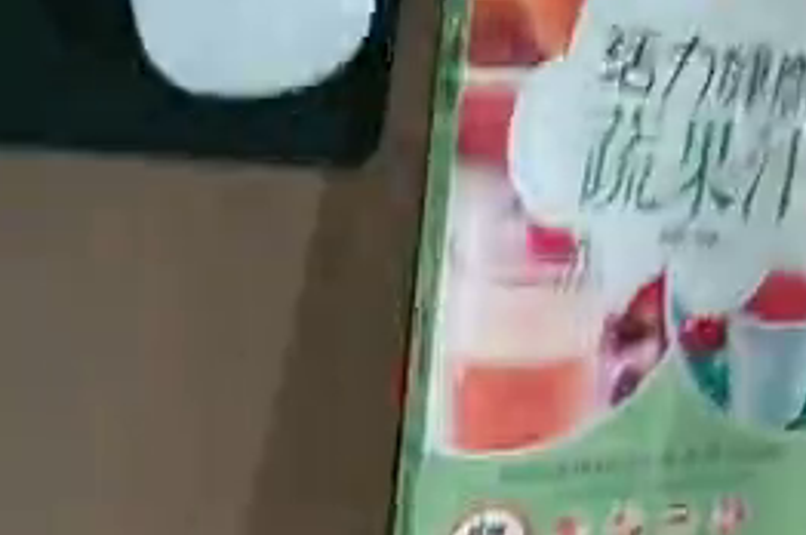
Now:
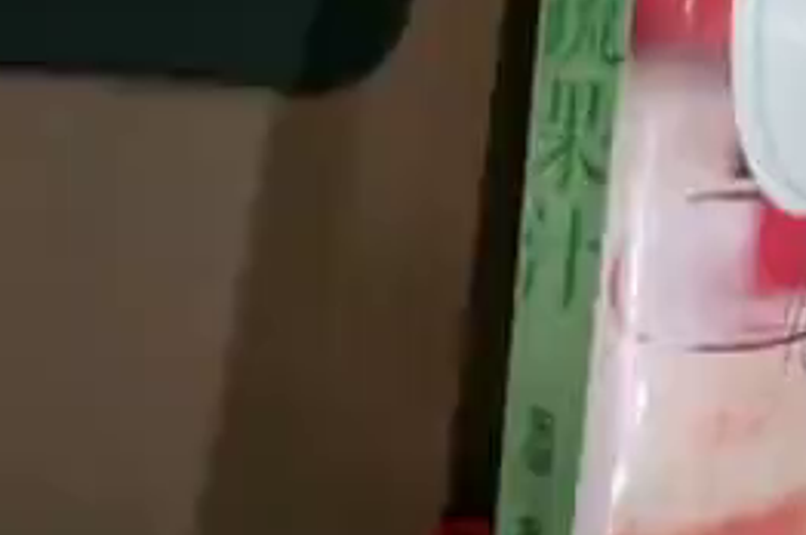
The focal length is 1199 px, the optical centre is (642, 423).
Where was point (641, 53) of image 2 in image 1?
[463, 159]
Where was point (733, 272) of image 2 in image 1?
[520, 251]
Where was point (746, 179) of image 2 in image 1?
[524, 211]
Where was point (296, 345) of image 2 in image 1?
[332, 271]
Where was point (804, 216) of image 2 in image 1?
[560, 229]
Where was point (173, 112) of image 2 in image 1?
[286, 180]
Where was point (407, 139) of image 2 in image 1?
[381, 192]
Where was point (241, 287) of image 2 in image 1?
[309, 246]
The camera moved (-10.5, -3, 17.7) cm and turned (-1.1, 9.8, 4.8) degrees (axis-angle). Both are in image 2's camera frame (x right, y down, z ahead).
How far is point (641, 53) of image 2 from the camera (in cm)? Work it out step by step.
Match in image 1: (463, 159)
Lens distortion: small
Without the rotation = (463, 159) rotated by (1.1, -9.8, -4.8) degrees = (221, 148)
Shift in x = 221 - 641 = -420 px
Pixels from centre = 221 - 642 = -421 px
Depth = (focal length × move right - pixels from centre × move ahead) / shift = (1199 × (-10.5) - (-421) × 17.7) / (-420) = (-12589.5 - (-7451.7)) / (-420) = -5137.8 / (-420) = 12.2 cm
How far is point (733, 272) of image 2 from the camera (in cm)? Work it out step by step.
Match in image 1: (520, 251)
Lens distortion: small
Without the rotation = (520, 251) rotated by (1.1, -9.8, -4.8) degrees = (291, 241)
Shift in x = 291 - 733 = -442 px
Pixels from centre = 291 - 642 = -351 px
Depth = (focal length × move right - pixels from centre × move ahead) / shift = (1199 × (-10.5) - (-351) × 17.7) / (-442) = (-12589.5 - (-6212.7)) / (-442) = -6376.8 / (-442) = 14.4 cm
